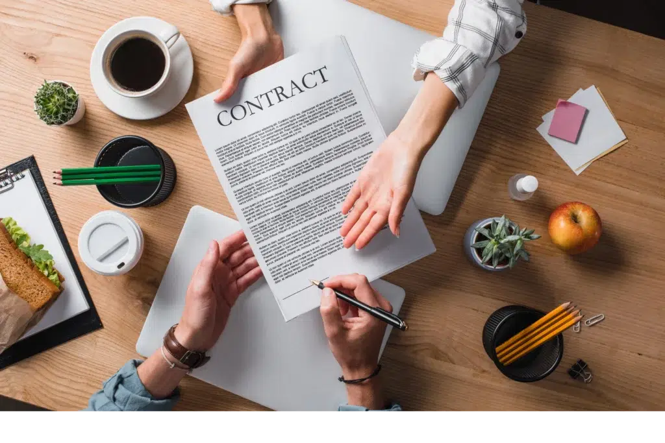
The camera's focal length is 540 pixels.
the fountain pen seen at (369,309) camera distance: 67 cm
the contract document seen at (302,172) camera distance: 68 cm
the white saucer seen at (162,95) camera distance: 73 cm
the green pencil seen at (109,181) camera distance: 68 cm
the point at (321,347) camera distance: 74 cm
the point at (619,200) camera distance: 75 cm
